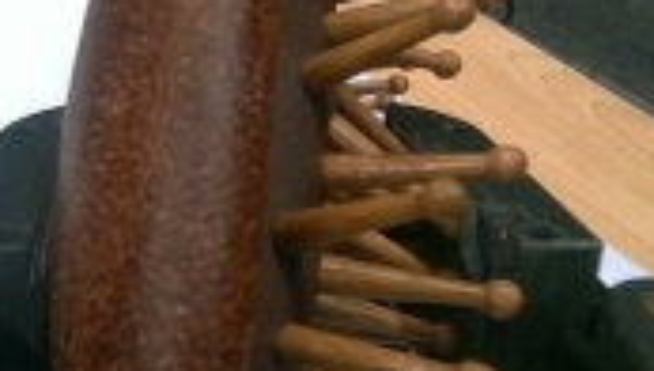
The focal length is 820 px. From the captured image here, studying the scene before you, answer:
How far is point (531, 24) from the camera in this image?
1472 mm

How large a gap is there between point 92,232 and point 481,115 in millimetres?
364

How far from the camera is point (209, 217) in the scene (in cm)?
6.2

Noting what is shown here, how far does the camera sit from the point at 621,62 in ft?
4.742

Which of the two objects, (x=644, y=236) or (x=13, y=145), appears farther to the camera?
(x=644, y=236)

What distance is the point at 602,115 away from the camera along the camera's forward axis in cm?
42.7

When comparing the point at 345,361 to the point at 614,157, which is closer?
the point at 345,361

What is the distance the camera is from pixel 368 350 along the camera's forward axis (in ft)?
0.267

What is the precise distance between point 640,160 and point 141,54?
0.380 metres

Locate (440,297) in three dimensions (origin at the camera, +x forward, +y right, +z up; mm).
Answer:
(84, 10, -11)

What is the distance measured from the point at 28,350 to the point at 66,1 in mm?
365

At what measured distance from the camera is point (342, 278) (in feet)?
0.279

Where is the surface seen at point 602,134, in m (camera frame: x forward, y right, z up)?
(0.419, 0.127, 0.025)

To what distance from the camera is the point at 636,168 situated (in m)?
0.410

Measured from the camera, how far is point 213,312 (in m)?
0.061

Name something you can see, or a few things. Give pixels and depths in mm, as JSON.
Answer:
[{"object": "brush", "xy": [194, 176], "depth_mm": 62}]

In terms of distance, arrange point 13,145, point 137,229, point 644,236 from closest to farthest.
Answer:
1. point 137,229
2. point 13,145
3. point 644,236

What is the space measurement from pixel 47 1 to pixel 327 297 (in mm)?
363
